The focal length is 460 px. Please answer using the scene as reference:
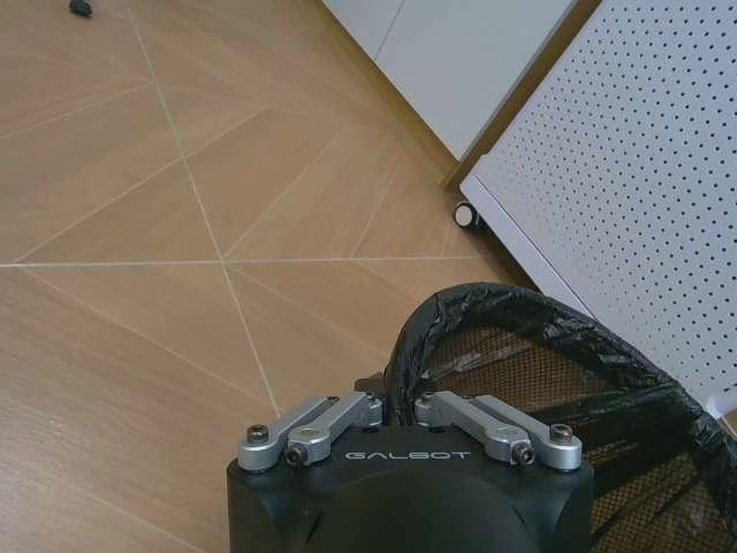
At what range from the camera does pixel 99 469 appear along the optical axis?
358 mm

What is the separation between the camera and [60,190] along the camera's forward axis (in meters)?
0.519

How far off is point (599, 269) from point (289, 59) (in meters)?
0.826

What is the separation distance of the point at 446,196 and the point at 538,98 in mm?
268

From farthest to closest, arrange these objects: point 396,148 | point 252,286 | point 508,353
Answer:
point 396,148 > point 252,286 > point 508,353

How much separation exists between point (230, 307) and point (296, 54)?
0.822 metres

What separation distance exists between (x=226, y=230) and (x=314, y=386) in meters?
0.244

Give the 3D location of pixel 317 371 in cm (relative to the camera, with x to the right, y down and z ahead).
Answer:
(-6.2, 10.1, 51.7)

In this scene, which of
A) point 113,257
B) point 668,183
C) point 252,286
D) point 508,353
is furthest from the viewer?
point 668,183

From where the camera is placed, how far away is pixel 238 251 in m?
0.583

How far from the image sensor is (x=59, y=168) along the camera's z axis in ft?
1.765

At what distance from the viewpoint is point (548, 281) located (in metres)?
0.757

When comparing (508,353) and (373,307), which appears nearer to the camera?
(508,353)

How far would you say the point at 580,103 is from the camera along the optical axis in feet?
2.310

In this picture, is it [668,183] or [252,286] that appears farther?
[668,183]

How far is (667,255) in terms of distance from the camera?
620 mm

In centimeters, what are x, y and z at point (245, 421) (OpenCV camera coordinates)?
(-12.3, 13.5, 44.3)

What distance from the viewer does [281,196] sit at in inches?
27.66

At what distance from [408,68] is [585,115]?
1.551 ft

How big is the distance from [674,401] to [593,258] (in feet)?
1.631

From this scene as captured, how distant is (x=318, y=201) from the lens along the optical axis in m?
0.739

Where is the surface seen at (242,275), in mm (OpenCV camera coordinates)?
(-159, -9, 560)

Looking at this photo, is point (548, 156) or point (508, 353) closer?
point (508, 353)
